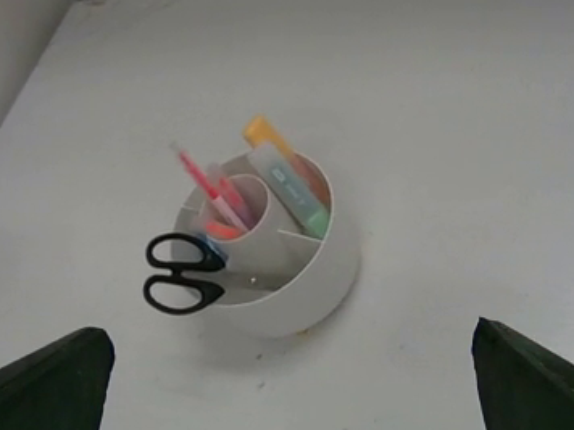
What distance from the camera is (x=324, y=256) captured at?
1.586 feet

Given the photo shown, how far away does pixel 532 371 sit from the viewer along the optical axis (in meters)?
0.106

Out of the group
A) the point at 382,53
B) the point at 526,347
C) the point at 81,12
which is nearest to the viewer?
the point at 526,347

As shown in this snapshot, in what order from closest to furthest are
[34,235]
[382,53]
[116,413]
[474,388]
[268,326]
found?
[474,388], [268,326], [116,413], [382,53], [34,235]

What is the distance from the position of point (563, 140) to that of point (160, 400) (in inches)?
16.81

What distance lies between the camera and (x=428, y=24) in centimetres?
68.8

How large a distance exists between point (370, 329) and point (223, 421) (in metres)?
0.149

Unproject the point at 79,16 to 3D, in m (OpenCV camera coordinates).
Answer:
(-0.313, -0.298, 0.992)

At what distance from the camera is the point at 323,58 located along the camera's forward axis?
72.6 centimetres

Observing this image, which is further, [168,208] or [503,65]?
[168,208]

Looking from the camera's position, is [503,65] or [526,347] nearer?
[526,347]

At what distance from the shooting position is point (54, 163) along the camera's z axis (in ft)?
2.709

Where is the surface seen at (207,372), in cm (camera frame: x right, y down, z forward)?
(-7.2, 14.3, 57.2)

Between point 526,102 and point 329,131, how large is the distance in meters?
0.194

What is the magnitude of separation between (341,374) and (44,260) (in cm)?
39.8

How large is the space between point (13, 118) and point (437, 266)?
0.663 metres

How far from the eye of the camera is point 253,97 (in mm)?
738

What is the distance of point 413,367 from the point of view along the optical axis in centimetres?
49.8

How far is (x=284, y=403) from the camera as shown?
1.727 ft

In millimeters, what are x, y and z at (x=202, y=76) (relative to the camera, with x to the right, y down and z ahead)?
(-103, -168, 795)

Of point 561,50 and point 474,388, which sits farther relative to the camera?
point 561,50

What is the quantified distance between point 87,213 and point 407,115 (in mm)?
381

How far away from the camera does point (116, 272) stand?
2.234 ft
